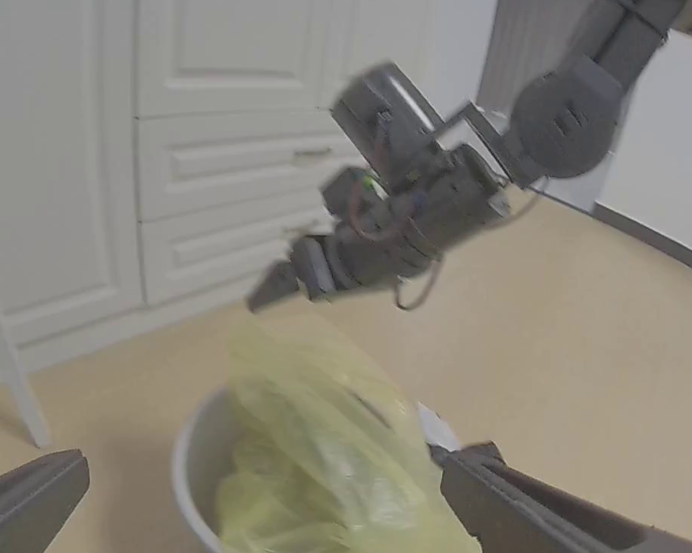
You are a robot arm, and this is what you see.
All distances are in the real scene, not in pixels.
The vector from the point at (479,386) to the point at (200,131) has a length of 30.0 inches.
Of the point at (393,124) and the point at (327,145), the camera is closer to the point at (393,124).
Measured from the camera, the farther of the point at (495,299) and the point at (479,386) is the point at (495,299).
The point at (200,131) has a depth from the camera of 24.1 inches.
